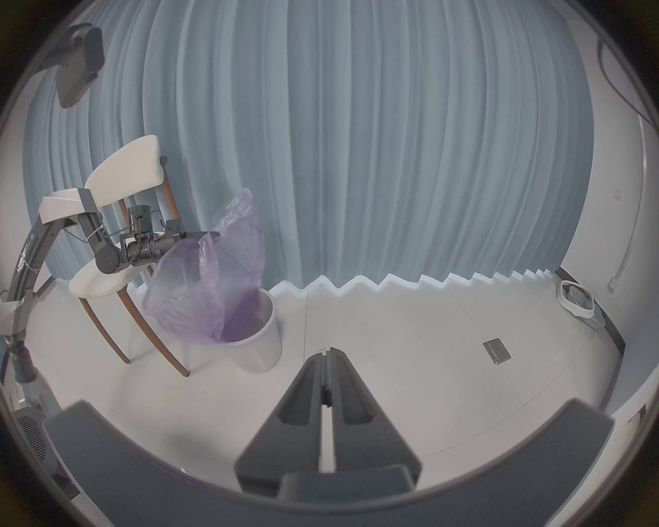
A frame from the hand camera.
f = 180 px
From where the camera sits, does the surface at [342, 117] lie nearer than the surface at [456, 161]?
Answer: yes
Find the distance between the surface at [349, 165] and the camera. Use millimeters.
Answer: 552
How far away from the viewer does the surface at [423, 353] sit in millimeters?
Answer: 557
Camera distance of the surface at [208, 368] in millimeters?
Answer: 523
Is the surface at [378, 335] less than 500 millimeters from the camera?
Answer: no
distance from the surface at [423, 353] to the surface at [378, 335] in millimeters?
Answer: 181
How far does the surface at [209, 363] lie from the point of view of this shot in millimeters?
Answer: 542
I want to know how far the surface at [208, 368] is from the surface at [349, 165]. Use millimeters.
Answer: 893
